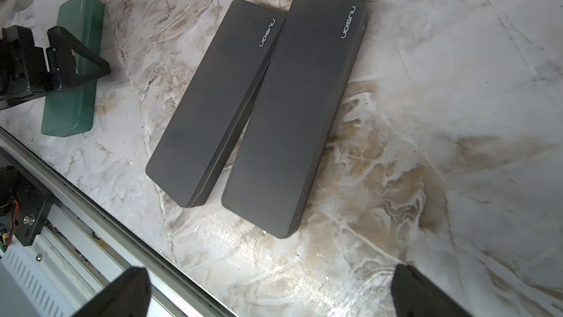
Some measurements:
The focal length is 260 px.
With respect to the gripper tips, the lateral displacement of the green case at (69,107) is twenty-seven centimetres left.
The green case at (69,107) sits thirty-five centimetres from the camera.
